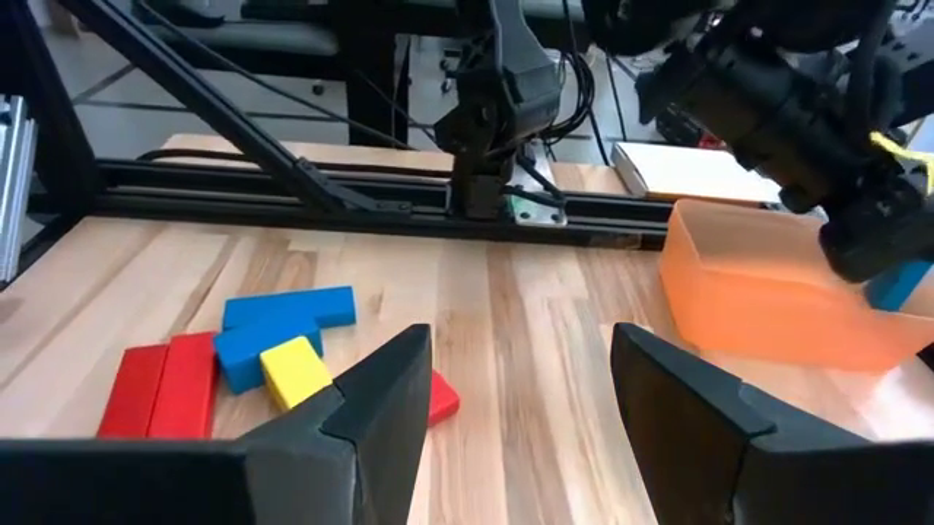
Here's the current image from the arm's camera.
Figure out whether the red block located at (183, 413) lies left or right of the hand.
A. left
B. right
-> A.
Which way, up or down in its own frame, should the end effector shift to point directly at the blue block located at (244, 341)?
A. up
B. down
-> B.
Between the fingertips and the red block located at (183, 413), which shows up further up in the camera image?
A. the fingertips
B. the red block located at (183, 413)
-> A.
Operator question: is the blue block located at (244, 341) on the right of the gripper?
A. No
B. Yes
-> A.
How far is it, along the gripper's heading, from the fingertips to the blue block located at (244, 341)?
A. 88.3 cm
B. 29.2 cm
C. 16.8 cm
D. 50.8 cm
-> C.
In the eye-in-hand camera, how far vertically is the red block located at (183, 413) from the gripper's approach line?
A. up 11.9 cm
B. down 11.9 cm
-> B.
